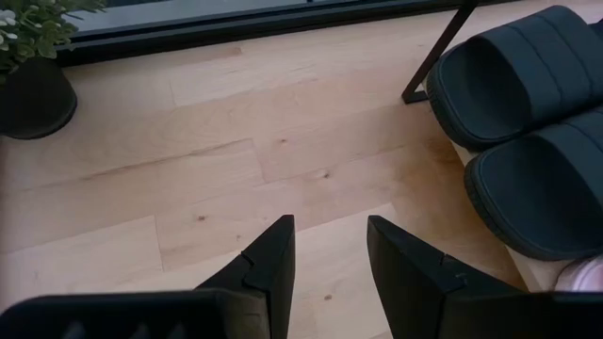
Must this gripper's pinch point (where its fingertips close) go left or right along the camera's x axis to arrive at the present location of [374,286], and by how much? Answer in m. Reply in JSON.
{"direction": "right", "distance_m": 0.047}

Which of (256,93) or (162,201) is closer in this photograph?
(162,201)

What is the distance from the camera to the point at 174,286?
9.03 inches

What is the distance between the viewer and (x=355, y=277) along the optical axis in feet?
0.814

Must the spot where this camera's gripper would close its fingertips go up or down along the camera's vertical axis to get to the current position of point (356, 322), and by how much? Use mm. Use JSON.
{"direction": "down", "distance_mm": 97}

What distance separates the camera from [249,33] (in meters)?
0.325

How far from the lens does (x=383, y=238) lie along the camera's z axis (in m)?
0.089

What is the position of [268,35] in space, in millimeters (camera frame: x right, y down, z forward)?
(-38, -150, 331)

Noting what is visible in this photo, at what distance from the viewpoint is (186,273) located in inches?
9.20

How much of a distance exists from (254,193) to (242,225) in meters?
0.029

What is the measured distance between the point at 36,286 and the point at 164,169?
0.120 meters

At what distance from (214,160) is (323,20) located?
20.3 cm

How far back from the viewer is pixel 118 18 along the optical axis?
0.998ft

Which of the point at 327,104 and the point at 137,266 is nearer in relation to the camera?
the point at 137,266

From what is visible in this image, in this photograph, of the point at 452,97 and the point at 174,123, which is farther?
the point at 174,123

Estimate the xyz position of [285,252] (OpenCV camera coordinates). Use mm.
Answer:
(-5, 20, 78)

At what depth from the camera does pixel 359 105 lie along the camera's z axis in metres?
0.312

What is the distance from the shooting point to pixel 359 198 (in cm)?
27.4

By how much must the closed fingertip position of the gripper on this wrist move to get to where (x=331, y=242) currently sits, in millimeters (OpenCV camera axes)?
(12, 39, 147)

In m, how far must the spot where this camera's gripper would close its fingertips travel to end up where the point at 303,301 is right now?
0.151

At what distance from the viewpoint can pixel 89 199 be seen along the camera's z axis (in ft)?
0.805

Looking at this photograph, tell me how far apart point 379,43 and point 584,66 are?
0.188 metres

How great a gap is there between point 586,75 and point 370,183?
0.176 meters

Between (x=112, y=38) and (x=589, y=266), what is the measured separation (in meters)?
0.444

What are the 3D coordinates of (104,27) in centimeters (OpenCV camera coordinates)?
(-19.6, -14.2, 29.5)
